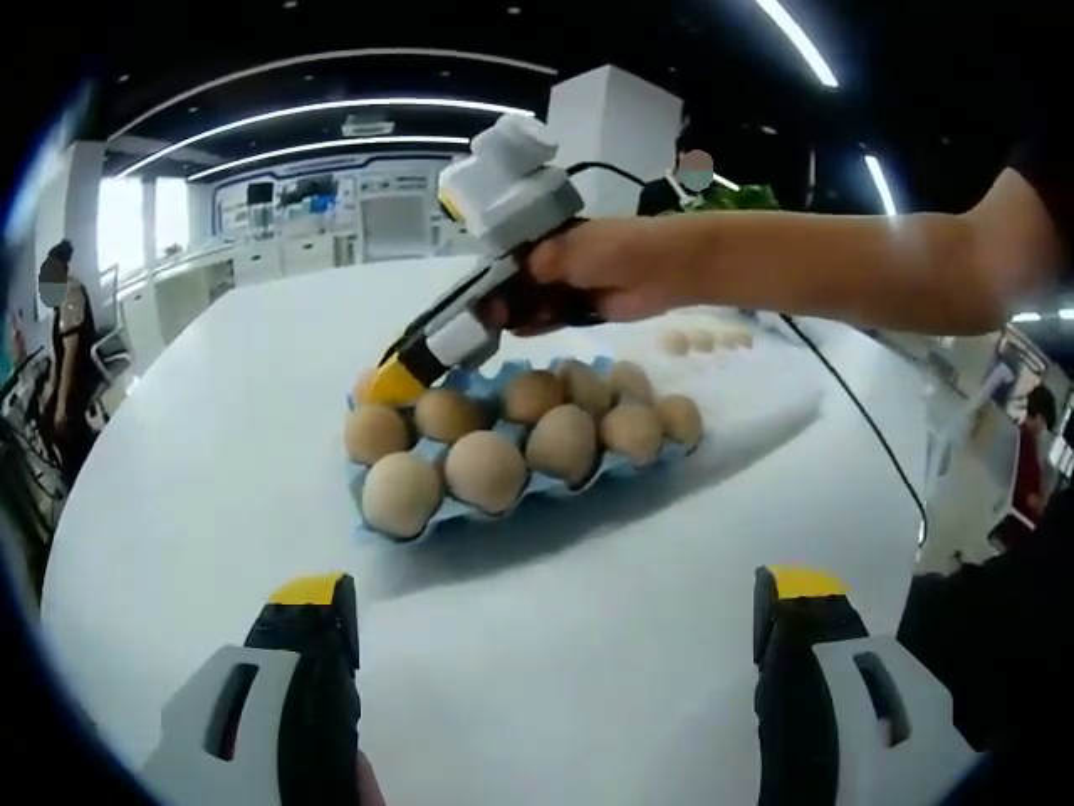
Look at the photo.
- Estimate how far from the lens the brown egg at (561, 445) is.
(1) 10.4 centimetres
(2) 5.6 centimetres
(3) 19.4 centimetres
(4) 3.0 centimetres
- 3
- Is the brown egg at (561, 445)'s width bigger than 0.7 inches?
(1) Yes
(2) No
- 1
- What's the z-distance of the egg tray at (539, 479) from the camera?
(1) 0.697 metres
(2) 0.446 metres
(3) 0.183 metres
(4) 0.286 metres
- 3
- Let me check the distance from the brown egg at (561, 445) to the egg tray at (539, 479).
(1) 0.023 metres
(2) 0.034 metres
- 1
